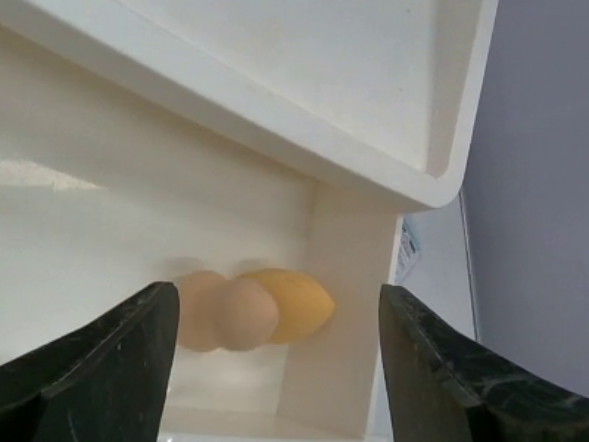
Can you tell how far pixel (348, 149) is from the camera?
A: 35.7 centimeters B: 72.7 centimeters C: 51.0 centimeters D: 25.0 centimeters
D
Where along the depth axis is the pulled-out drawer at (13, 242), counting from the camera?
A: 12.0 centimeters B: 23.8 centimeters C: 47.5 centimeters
B
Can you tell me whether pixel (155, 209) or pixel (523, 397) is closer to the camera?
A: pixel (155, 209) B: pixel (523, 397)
B
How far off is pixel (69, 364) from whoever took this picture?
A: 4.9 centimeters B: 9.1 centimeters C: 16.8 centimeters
B
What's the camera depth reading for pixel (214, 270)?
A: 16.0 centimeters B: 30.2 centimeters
B
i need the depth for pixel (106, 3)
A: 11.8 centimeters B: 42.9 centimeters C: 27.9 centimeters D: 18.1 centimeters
D
